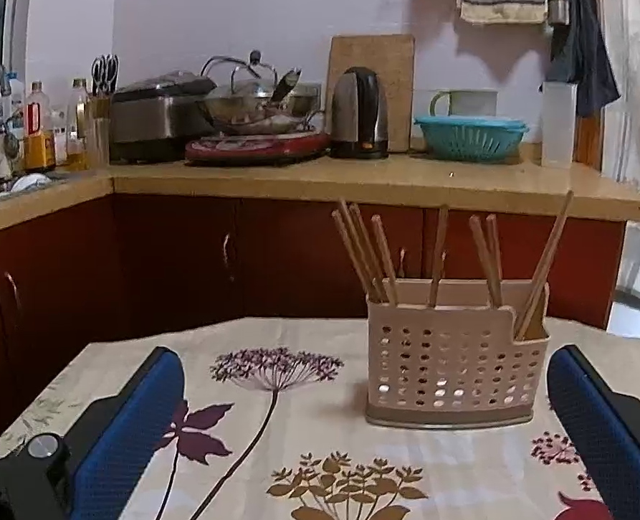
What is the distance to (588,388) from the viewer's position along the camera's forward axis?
85mm

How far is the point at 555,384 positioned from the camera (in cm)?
10.2

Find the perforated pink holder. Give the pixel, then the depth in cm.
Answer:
[453,365], 40.0 cm

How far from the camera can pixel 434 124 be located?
3.221ft

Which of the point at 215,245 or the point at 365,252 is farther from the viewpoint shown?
the point at 215,245

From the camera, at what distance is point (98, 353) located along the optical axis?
22.65 inches

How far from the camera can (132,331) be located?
1064 millimetres

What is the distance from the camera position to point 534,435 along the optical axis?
15.56 inches

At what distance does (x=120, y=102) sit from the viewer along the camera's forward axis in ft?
3.471

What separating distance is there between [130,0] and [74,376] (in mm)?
1522

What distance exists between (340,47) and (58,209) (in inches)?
35.36

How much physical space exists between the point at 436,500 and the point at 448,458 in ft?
0.188

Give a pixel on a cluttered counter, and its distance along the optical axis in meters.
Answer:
(368,178), 0.810 meters

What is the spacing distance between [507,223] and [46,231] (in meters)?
0.888

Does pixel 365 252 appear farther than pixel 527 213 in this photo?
No

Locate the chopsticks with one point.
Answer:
(375, 249)

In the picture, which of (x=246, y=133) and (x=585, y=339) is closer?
(x=585, y=339)

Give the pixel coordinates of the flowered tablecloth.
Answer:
(239,490)

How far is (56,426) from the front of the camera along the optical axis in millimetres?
416

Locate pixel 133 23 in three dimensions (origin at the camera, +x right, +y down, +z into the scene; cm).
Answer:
(-75.0, -89.2, 142.9)

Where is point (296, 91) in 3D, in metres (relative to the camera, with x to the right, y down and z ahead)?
(-0.063, -0.406, 1.018)
